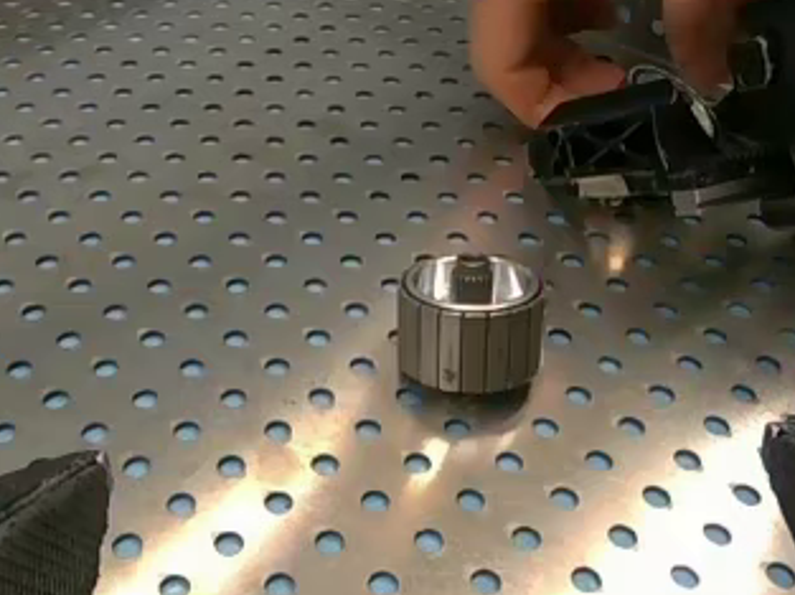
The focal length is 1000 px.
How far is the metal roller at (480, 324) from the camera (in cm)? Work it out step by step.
True span ≈ 3.3 cm
Opposite edges: (400, 324), (542, 324)
Apparent span = 542 − 400 = 142 px
Distance from the camera = focal length × true span / apparent span = 1000 × 3.3 / 142 = 23.2 cm
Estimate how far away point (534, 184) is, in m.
0.31
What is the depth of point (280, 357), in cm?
24.9
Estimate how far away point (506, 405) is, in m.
0.24
